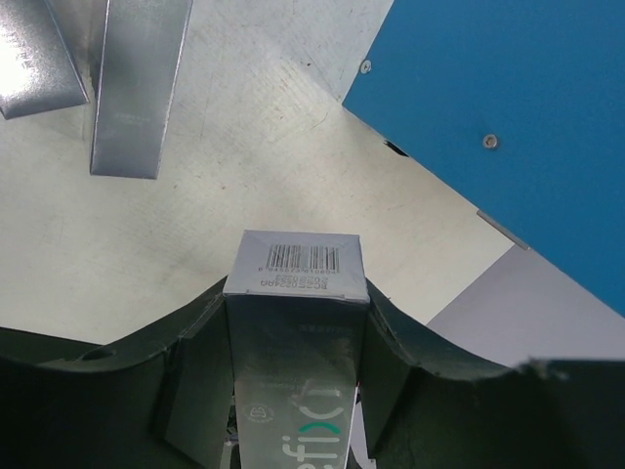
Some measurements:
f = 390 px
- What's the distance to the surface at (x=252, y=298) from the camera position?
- About 0.112 meters
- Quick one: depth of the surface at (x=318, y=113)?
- About 0.319 meters
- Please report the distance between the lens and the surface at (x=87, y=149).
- About 0.246 meters
